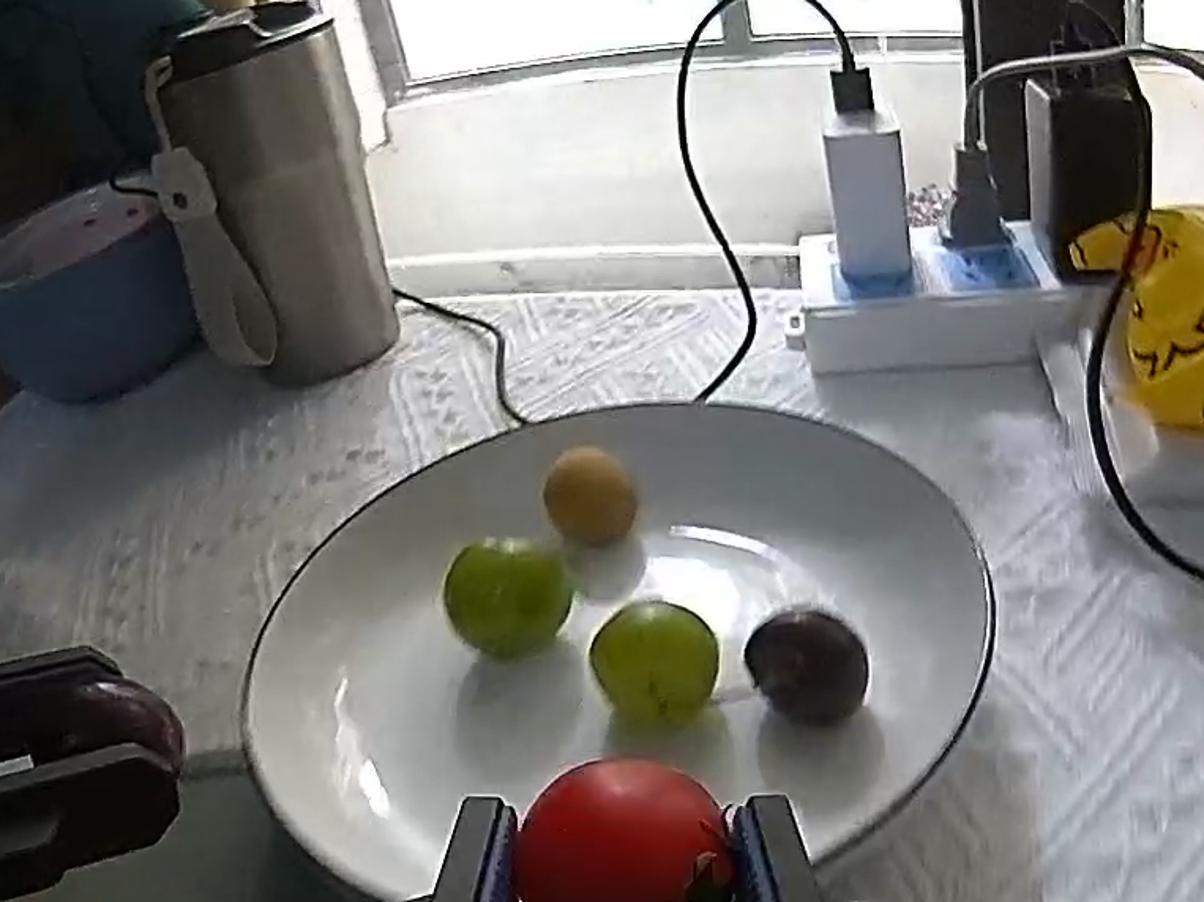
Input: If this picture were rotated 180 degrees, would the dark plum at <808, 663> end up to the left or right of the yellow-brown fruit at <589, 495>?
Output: Left.
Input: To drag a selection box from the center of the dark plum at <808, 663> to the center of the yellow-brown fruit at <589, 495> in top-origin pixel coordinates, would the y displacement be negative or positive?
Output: Negative.
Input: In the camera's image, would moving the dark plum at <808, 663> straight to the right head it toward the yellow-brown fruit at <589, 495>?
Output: No.
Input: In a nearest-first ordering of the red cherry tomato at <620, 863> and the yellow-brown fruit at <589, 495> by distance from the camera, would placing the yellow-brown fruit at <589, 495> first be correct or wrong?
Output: Wrong.
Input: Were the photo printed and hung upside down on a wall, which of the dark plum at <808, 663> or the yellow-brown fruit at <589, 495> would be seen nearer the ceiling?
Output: The dark plum.
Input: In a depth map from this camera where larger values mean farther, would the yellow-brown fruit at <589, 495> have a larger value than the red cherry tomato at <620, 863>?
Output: Yes.
